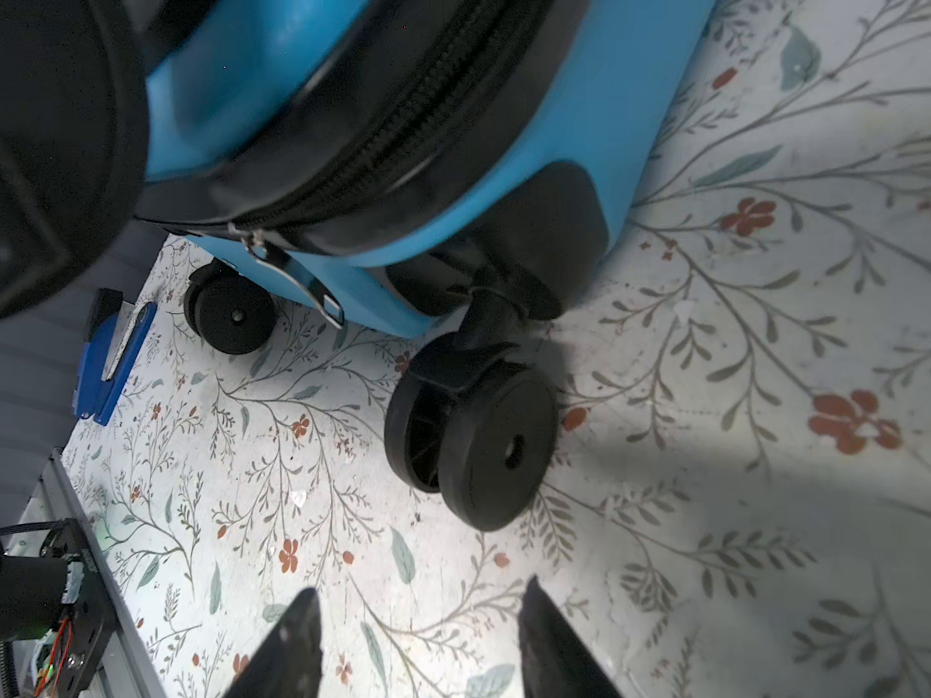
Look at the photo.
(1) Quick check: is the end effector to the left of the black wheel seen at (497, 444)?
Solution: yes
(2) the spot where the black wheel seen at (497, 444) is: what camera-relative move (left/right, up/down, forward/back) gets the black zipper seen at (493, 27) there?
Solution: 1.0 cm right, 8.5 cm down, 5.3 cm forward
